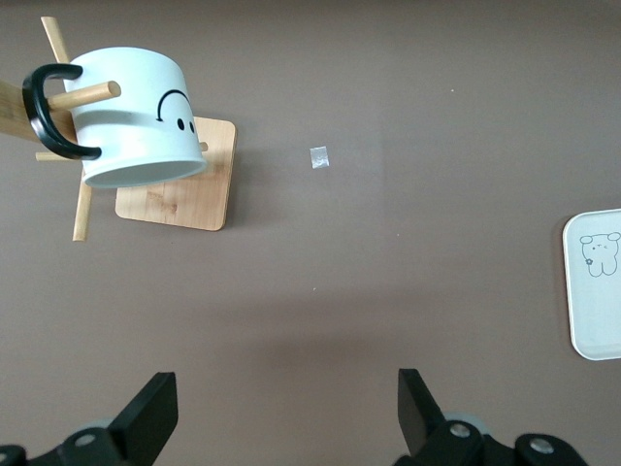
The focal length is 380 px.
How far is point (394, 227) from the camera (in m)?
0.550
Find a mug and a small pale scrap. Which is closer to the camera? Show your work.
Mug: pixel (137, 136), depth ~ 25.4 cm
Small pale scrap: pixel (320, 160), depth ~ 54.7 cm
Compare the depths: 25.4 < 54.7
Answer: mug
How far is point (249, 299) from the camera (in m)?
0.556
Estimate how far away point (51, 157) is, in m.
0.385
